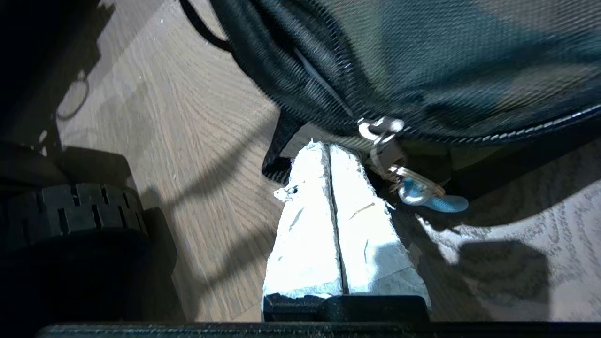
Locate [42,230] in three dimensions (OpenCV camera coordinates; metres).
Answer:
(-0.222, 0.051, 0.256)

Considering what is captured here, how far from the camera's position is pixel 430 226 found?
231 mm

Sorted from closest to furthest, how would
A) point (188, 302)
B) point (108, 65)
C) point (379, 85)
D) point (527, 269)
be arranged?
point (379, 85) < point (527, 269) < point (188, 302) < point (108, 65)

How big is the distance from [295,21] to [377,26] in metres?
0.031

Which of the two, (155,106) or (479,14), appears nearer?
(479,14)

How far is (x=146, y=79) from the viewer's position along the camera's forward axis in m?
0.427

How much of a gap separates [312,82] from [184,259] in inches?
11.66

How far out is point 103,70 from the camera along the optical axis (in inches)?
19.25

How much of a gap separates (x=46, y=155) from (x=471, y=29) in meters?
0.675

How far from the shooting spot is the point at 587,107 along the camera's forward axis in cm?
7.1

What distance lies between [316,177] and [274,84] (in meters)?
0.046

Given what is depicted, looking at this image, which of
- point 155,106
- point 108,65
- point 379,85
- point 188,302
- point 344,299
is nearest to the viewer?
point 344,299

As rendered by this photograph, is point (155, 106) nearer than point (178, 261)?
No

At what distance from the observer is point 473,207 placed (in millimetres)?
220

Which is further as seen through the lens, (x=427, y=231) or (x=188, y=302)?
(x=188, y=302)

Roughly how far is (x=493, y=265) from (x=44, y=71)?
795 mm

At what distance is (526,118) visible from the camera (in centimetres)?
7.5

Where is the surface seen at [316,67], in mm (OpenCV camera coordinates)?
(5, -36, 107)

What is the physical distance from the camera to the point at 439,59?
8.8cm

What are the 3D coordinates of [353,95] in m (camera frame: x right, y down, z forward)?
(0.016, -0.024, 0.095)

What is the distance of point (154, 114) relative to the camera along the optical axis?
0.405 m

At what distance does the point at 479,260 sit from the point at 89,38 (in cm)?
66.2

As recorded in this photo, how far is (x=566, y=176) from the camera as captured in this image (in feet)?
0.649
